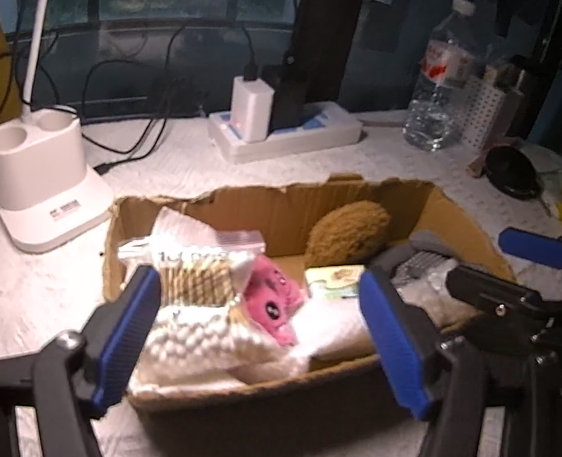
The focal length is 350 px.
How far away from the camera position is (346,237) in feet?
0.799

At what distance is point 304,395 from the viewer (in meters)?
0.205

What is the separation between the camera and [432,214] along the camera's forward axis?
294 millimetres

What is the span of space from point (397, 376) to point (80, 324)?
0.663 feet

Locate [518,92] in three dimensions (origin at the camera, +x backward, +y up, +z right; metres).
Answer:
(-0.450, 0.209, 0.402)

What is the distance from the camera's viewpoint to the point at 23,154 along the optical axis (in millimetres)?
210

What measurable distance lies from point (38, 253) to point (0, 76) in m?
0.214

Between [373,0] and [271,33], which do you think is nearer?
[271,33]

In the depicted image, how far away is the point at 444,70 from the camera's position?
382mm

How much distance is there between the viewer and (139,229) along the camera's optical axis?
214 mm

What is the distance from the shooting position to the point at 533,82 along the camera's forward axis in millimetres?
468

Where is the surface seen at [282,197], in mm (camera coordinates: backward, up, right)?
(-243, 22, 1)

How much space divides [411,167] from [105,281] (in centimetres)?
38.7

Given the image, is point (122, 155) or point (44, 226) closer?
point (44, 226)

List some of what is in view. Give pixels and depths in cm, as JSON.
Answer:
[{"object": "shallow open box", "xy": [288, 209], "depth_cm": 25.2}, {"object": "brown fuzzy toy", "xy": [348, 232], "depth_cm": 24.4}, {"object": "white knitted cloth", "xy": [182, 228], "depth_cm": 21.3}, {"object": "pink plush toy", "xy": [274, 303], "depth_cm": 20.5}, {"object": "white desk lamp", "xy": [43, 180], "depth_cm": 23.9}]

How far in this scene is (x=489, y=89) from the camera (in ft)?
1.424

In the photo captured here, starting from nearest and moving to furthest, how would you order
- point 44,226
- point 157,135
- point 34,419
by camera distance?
point 34,419 < point 44,226 < point 157,135

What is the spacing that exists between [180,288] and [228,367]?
4.4 cm
